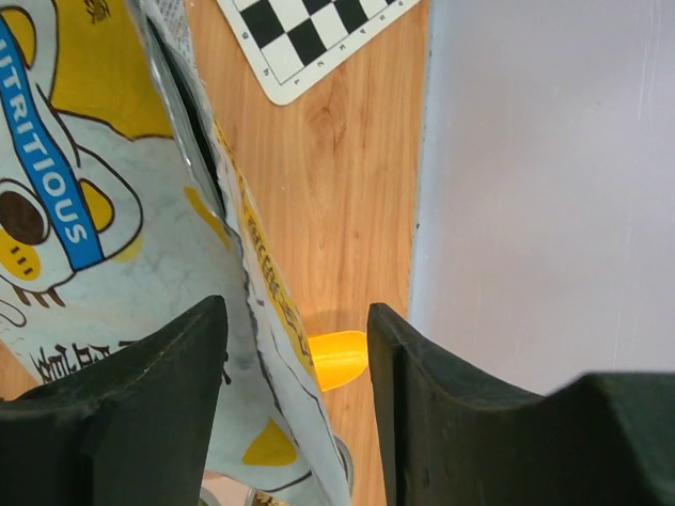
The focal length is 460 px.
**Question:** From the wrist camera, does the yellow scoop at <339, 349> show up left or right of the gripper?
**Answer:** Right, I think.

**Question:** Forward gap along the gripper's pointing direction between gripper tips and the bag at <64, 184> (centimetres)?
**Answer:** Looks like 3.8 centimetres.

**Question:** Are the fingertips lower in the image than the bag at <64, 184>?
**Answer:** Yes.

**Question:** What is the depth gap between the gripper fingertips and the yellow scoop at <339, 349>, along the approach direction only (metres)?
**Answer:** 0.138 metres more.

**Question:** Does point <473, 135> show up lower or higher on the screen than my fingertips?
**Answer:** Point <473, 135> is higher in the image.

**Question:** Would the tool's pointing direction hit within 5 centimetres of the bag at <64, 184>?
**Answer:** No

